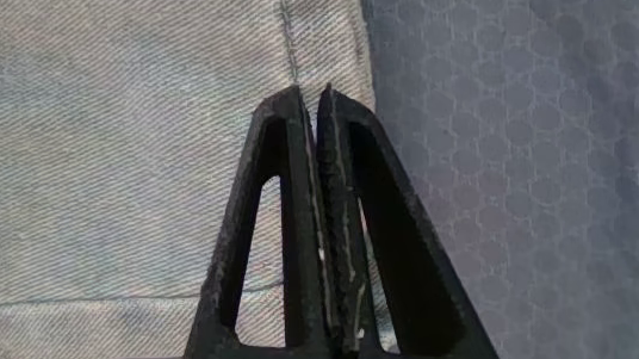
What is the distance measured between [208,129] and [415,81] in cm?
5.7

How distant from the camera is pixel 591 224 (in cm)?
20.1

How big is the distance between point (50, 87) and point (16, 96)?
0.038 ft

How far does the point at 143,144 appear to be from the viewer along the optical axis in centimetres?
20.2

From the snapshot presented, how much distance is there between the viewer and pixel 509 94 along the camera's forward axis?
0.201 metres

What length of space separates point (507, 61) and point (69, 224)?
4.99 inches

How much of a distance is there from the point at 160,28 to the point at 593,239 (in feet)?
0.402

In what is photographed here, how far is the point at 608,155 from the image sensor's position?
0.196 m

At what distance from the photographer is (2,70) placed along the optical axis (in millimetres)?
210

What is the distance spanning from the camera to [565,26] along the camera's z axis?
194 millimetres

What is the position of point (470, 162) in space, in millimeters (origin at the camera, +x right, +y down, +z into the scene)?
(39, -5, 207)

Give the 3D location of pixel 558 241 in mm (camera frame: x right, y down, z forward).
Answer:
(60, 16, 204)

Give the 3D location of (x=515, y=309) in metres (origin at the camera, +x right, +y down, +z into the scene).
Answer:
(0.051, 0.034, 0.211)

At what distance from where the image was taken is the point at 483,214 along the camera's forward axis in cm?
20.8

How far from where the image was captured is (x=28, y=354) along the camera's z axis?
21.7 centimetres

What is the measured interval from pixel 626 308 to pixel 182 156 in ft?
0.389

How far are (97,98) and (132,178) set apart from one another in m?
0.024

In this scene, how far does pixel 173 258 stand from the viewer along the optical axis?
7.95 inches
